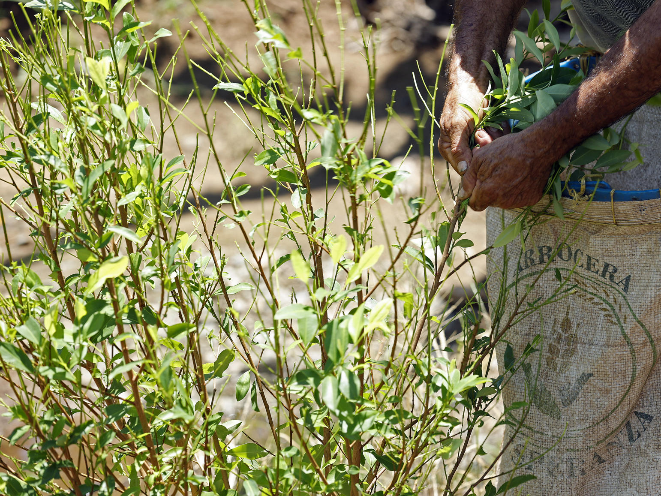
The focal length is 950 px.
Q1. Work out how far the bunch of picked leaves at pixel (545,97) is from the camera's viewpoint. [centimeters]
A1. roughly 130.5 cm

